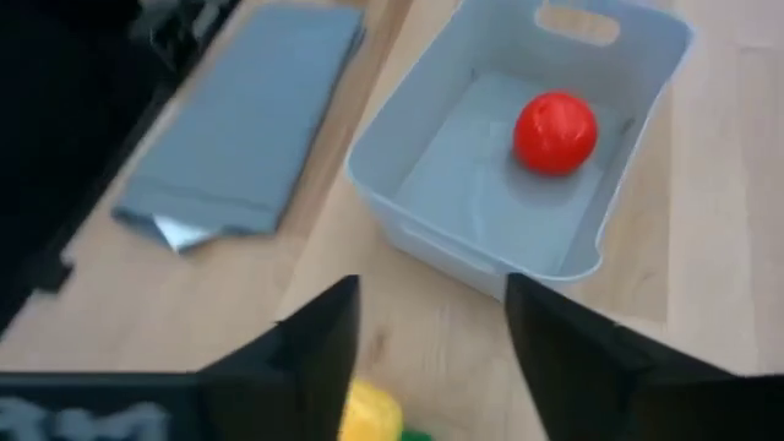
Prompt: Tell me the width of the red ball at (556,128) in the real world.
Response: ~4.9 centimetres.

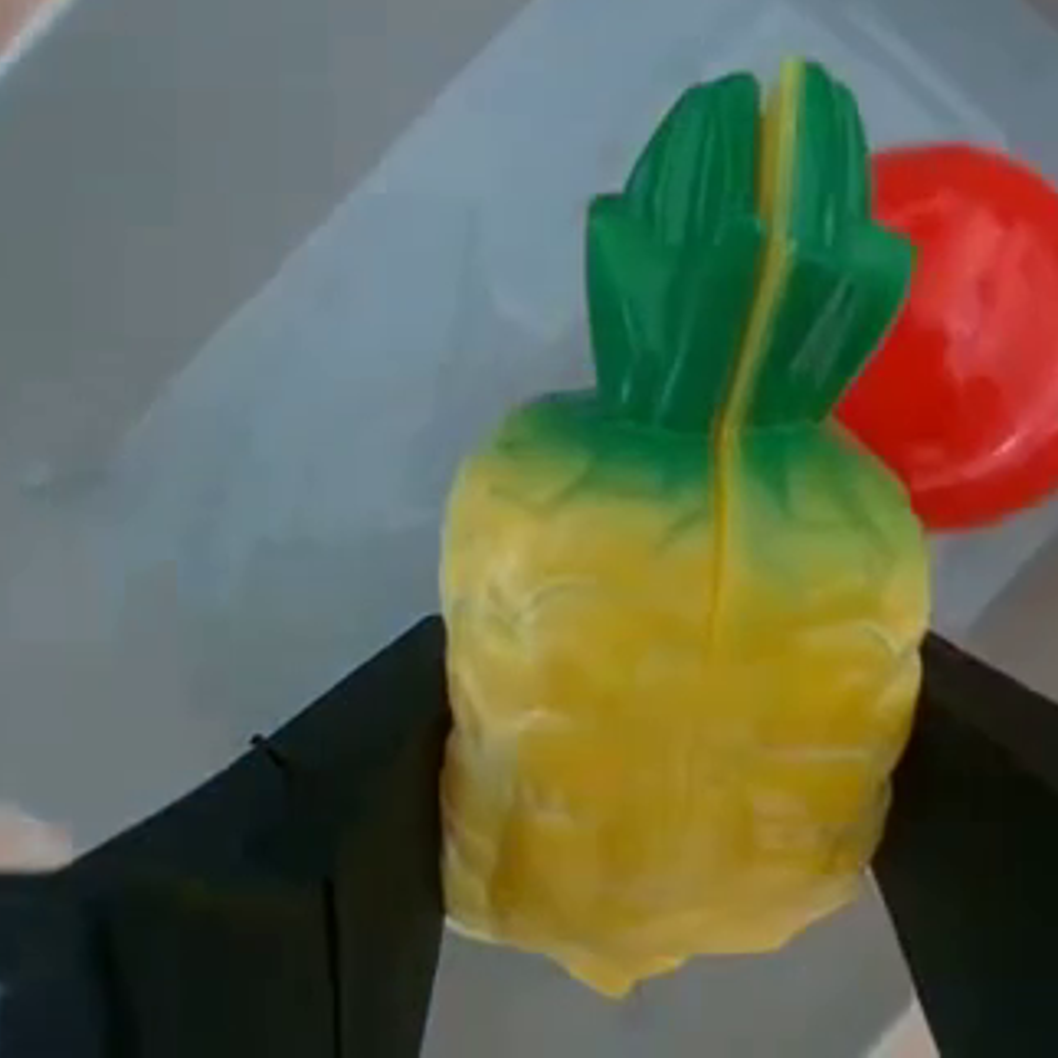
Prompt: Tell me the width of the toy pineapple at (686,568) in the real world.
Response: ~3.7 centimetres.

